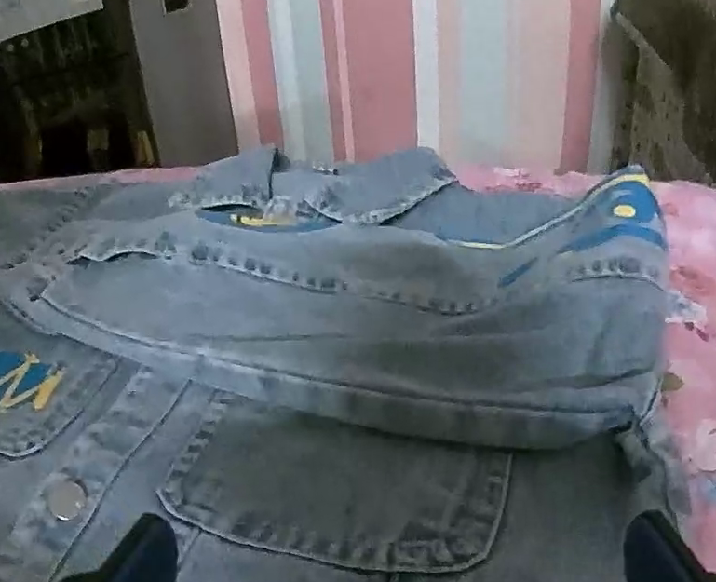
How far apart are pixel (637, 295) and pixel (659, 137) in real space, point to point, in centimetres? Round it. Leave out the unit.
50
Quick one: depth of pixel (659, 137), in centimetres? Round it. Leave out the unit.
62
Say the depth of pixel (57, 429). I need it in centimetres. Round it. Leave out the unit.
24
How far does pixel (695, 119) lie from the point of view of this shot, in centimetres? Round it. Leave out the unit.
45
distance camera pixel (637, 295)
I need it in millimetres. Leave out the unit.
239
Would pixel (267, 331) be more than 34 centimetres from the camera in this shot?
No
